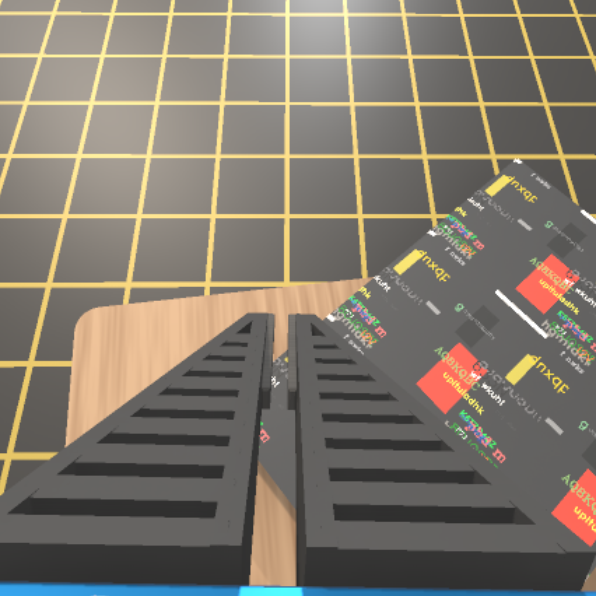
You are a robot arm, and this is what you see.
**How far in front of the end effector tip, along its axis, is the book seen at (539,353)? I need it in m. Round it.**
Approx. 0.08 metres.

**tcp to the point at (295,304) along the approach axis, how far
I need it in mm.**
Approx. 115 millimetres.

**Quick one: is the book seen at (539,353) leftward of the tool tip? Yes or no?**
No.

